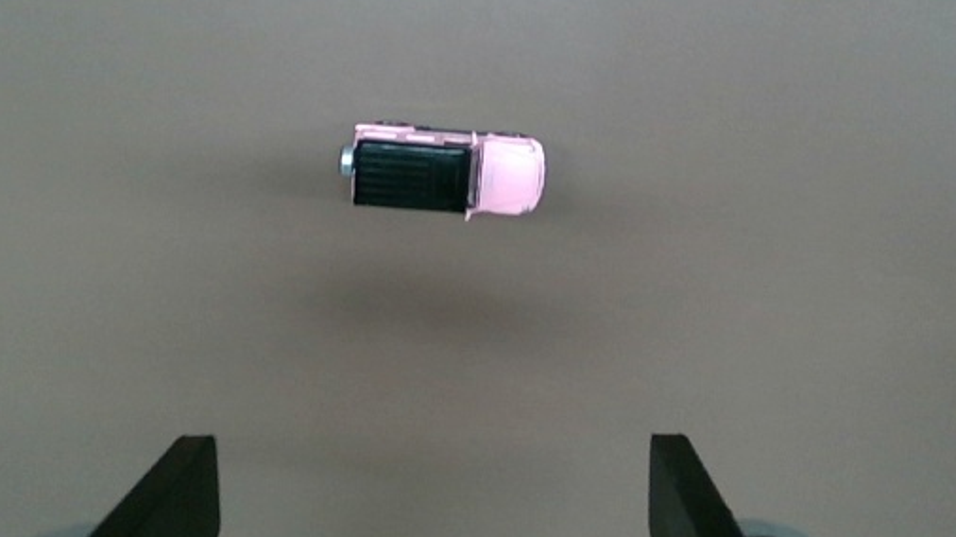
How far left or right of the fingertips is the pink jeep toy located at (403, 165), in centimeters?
3.9cm left
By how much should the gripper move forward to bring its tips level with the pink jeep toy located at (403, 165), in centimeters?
Around 29.6cm
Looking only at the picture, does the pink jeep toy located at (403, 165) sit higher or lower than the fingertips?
Higher
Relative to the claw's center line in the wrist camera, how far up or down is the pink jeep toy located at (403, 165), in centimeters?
3.9cm up
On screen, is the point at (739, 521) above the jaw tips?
No
